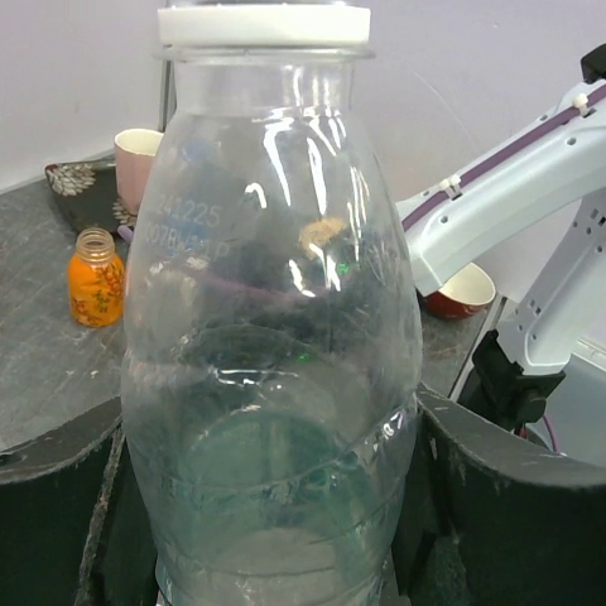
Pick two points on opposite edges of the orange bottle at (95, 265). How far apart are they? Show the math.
Actual size ≈ 11.8 cm
Edges: (95, 229), (95, 326)
Apparent size = 326 − 229 = 97 px
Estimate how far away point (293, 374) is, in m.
0.07
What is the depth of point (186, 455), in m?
0.07
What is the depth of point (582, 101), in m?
0.32
